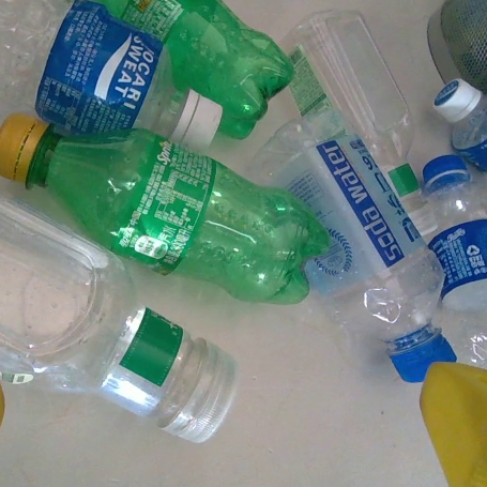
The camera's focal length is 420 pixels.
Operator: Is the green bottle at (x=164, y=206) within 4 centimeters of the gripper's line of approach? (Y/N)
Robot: Y
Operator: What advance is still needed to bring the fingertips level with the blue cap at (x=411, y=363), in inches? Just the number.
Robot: 4.2
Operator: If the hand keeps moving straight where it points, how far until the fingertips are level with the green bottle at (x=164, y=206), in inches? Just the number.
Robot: 3.8
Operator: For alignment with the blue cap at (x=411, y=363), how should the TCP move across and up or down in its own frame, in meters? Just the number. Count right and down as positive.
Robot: [0.112, 0.094]
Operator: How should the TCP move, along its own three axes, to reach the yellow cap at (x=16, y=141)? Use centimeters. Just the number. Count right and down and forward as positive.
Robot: [-8.2, -2.9, 10.7]
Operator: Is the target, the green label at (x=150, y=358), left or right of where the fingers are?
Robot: left
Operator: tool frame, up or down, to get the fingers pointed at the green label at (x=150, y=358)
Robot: down
